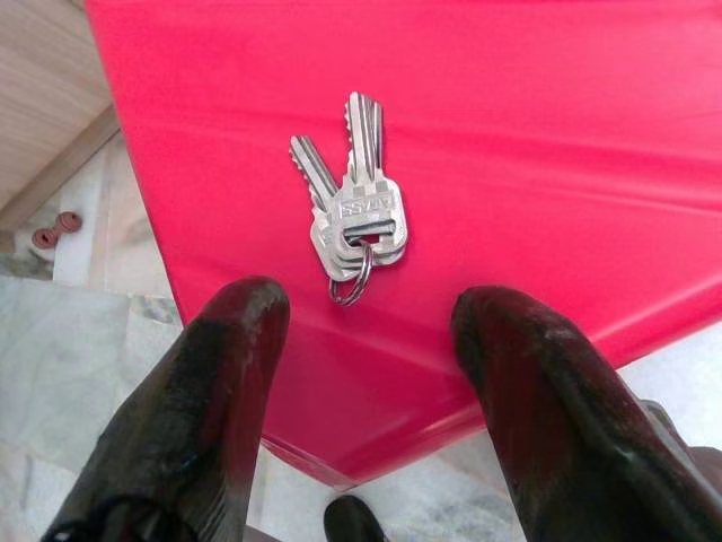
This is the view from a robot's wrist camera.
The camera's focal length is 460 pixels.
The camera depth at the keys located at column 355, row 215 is 11.9 centimeters.
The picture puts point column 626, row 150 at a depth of 10.5 centimeters.
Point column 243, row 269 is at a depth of 13.6 centimeters.
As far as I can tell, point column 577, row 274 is 10.2 centimeters from the camera.
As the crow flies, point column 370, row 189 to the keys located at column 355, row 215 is 0.8 centimeters.
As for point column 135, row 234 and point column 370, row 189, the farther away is point column 135, row 234.
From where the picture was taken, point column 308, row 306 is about 12.5 centimeters away.
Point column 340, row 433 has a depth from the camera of 11.4 centimeters.
